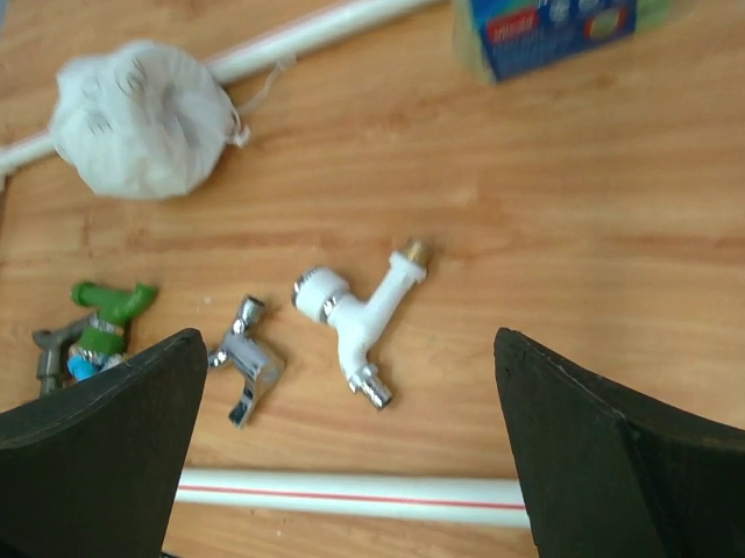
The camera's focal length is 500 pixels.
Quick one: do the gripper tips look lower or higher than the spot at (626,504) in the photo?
Higher
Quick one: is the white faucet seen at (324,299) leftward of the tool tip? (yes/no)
Yes
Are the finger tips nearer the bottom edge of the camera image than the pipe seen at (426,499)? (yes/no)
No
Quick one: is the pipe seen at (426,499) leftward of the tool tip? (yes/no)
No
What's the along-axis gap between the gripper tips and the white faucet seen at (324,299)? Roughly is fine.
5in
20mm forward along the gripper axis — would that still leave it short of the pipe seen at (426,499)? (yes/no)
No
